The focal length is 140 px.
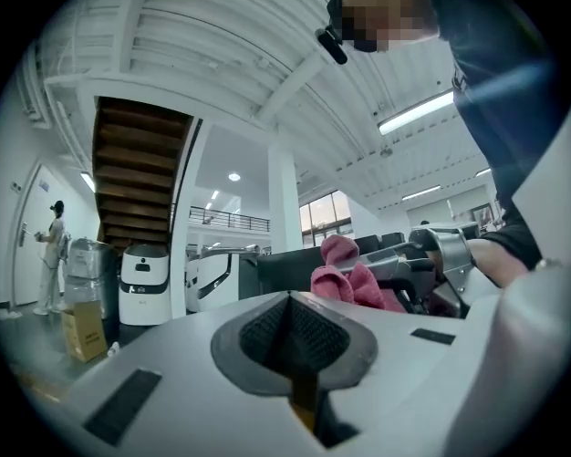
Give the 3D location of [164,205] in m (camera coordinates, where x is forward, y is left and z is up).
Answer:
(1.747, 1.908, 0.348)

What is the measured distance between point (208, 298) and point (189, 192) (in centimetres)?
96.6

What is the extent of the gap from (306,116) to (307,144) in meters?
0.527

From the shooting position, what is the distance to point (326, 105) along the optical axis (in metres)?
1.314

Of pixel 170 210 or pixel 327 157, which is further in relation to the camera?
pixel 327 157

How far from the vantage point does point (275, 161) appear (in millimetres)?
1555

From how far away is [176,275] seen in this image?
807mm

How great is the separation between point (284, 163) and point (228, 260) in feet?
4.000

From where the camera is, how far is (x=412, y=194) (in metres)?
3.070

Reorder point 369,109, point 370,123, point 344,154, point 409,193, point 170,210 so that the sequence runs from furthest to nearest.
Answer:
point 409,193
point 344,154
point 170,210
point 370,123
point 369,109

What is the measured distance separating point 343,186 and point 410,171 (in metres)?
1.984

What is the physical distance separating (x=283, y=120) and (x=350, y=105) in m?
0.913

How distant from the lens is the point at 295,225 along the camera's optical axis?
1.373m

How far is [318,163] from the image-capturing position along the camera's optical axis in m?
2.129

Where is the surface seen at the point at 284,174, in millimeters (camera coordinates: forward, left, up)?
(1437, 15, 589)

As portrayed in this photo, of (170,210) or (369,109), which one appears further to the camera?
(170,210)

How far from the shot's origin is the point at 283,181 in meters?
1.398

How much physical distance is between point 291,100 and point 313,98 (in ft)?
0.866

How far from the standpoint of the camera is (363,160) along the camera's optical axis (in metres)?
2.294

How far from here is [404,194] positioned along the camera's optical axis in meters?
3.318

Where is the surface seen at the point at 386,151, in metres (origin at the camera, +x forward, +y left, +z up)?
(1.594, -1.493, 1.130)

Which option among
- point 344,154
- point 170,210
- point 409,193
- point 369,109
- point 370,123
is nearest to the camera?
point 369,109
